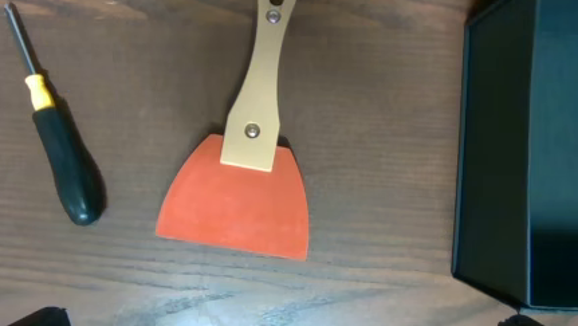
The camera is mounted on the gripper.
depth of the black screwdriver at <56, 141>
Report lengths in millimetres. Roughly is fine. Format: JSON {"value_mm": 268}
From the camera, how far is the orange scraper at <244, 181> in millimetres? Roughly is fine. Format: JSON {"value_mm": 278}
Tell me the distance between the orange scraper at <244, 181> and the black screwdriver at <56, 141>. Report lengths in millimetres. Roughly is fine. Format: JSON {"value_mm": 118}
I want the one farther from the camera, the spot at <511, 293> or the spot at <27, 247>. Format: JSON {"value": "spot at <27, 247>"}
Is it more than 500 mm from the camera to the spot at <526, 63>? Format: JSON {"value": false}
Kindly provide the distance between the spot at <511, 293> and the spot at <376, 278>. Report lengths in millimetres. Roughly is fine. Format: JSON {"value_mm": 89}
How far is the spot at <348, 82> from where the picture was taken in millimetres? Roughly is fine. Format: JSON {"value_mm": 302}
